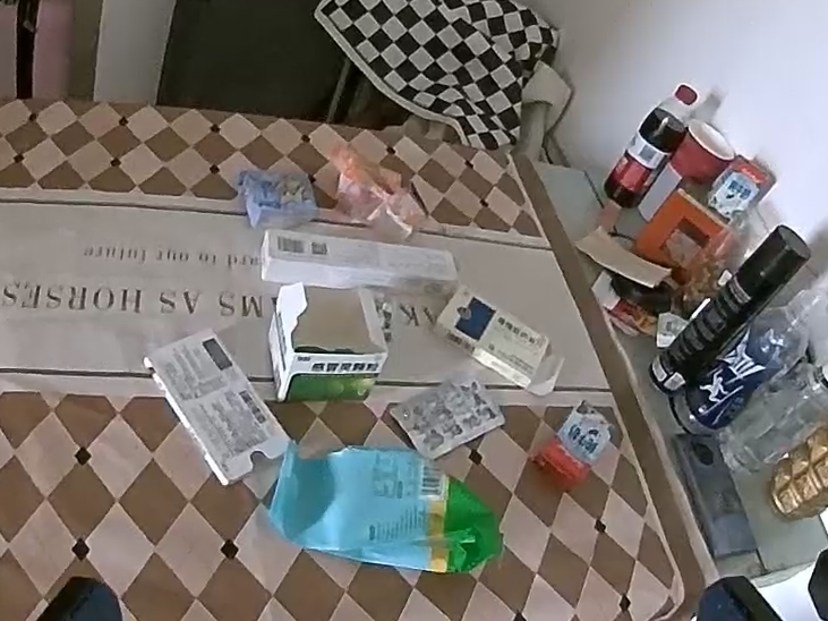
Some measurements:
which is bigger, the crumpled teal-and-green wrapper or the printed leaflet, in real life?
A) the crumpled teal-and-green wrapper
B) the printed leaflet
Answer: A
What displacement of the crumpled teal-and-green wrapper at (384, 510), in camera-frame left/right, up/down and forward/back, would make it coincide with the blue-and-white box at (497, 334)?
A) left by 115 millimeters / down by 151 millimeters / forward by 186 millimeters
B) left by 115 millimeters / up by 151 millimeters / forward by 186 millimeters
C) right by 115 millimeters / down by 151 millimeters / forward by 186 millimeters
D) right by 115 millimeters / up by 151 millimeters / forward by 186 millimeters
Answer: D
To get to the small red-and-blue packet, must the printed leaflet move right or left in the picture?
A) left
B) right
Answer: B
